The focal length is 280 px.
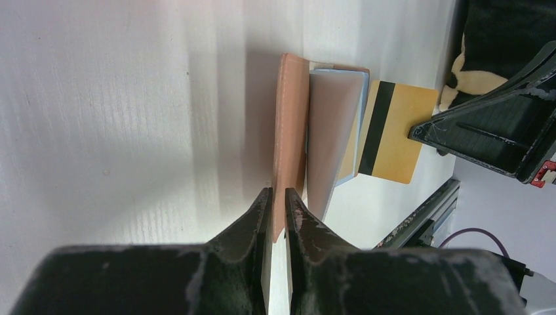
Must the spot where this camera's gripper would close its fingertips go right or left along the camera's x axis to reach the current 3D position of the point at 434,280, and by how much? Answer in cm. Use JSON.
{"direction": "right", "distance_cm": 1.8}

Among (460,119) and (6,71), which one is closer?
(6,71)

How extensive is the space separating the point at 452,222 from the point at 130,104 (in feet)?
2.642

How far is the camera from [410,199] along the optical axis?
443mm

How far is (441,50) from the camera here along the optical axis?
394mm

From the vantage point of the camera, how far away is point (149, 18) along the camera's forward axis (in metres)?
0.123

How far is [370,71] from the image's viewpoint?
10.58 inches

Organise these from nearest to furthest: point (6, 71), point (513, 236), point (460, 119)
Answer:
point (6, 71) < point (460, 119) < point (513, 236)

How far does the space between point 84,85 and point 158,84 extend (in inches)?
1.16

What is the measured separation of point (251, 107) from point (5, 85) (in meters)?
0.109

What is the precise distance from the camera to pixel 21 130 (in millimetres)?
101

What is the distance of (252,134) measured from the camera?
18.0 cm

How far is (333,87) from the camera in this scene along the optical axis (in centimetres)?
16.7

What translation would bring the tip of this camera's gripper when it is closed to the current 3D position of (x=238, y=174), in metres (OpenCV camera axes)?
(-0.026, -0.008, 0.030)

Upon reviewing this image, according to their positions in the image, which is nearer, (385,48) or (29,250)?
(29,250)

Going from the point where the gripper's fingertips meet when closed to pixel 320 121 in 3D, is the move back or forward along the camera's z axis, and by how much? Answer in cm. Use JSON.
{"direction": "forward", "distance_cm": 2.3}

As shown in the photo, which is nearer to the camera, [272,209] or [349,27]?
[272,209]

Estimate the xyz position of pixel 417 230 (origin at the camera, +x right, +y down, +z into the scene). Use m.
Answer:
(0.239, 0.127, 0.500)

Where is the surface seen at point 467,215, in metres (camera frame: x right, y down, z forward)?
(0.461, 0.142, 0.699)

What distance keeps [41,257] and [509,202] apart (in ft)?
2.624

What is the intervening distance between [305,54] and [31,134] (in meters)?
0.159

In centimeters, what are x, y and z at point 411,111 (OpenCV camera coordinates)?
(11.0, -4.0, 24.1)

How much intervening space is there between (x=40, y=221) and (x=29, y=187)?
15 millimetres

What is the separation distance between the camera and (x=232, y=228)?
0.090 metres

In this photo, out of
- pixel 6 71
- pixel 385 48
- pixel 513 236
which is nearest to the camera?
pixel 6 71

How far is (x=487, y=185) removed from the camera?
0.653 metres

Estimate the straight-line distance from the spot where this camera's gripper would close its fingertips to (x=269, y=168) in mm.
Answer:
50
